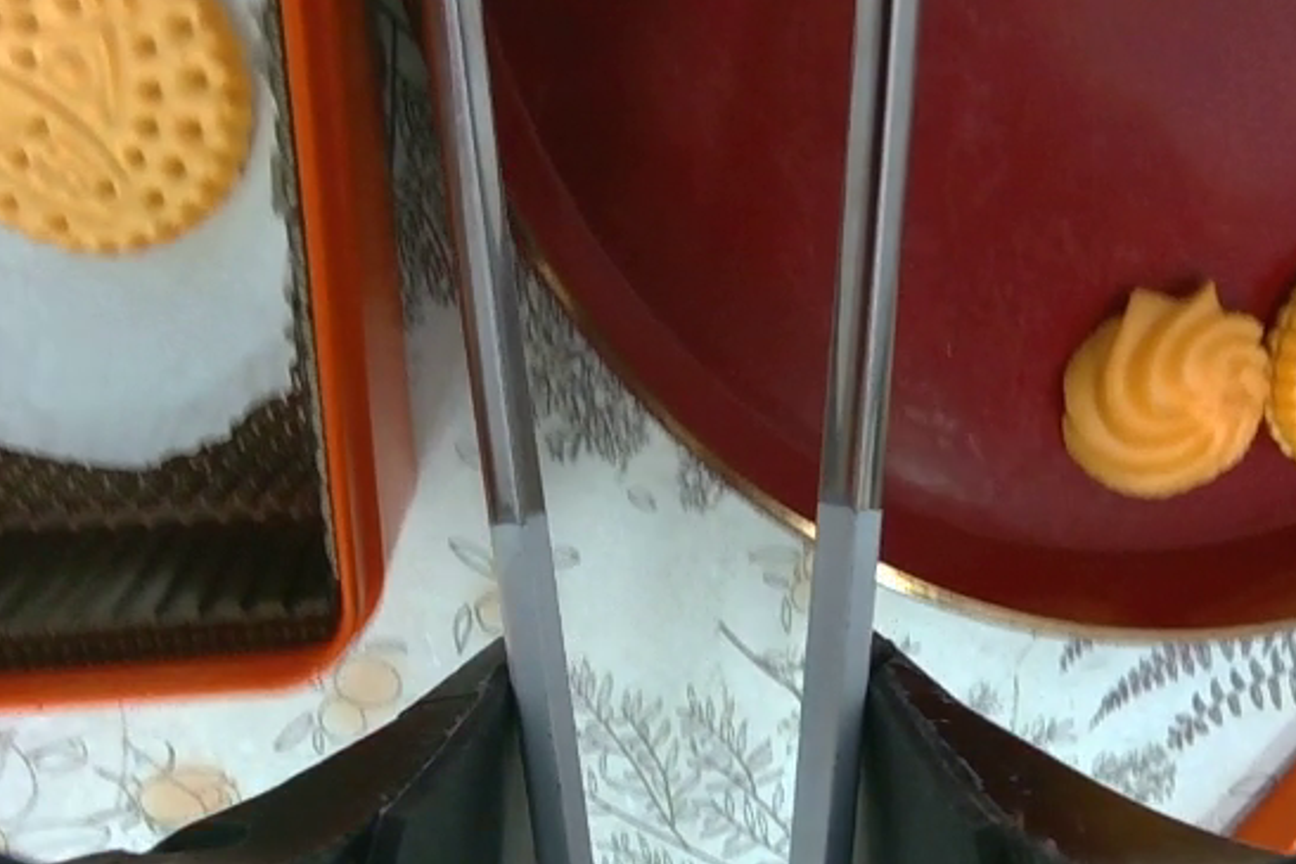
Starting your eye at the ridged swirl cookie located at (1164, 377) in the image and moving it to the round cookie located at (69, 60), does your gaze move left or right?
left

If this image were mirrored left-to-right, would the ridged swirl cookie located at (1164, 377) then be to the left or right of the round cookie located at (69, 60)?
left

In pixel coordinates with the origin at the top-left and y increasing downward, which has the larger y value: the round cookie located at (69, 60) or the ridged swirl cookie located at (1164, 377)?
the ridged swirl cookie

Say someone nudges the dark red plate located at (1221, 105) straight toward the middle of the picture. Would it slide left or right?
left

